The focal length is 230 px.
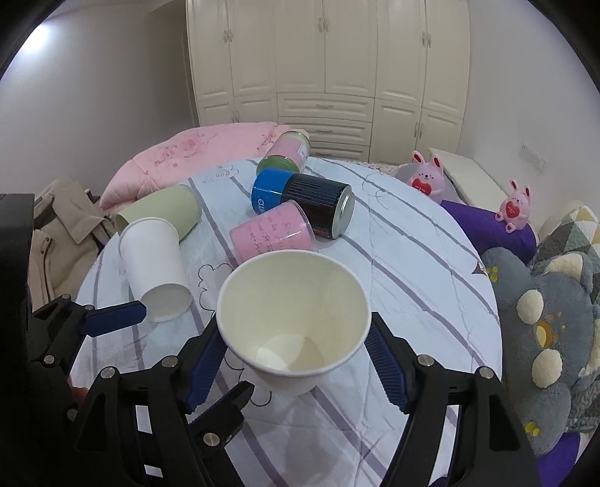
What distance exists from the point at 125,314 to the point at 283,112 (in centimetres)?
199.6

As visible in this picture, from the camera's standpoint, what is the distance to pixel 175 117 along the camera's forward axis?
253.9cm

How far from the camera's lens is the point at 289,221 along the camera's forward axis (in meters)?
0.202

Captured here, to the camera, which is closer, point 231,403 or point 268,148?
point 231,403

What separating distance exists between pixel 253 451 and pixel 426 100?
2.091 metres

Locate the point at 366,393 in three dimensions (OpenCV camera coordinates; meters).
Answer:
(0.052, 0.101, 0.143)

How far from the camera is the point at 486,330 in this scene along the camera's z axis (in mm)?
164

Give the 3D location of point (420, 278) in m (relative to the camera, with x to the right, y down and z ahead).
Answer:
(0.131, 0.023, 0.216)

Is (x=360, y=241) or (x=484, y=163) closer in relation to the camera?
(x=360, y=241)

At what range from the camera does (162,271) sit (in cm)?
16.8

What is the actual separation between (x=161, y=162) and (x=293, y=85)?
127.5 cm

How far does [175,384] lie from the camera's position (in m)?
0.063

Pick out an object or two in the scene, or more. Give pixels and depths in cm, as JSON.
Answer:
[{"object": "white paper cup", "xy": [294, 322], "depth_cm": 14.9}, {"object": "bench", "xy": [413, 270], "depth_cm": 22.5}]

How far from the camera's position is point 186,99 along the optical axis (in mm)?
2645

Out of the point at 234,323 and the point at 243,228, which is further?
the point at 243,228

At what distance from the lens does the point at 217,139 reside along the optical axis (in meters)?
1.110

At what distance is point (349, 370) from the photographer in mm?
157

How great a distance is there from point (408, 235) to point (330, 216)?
0.365 feet
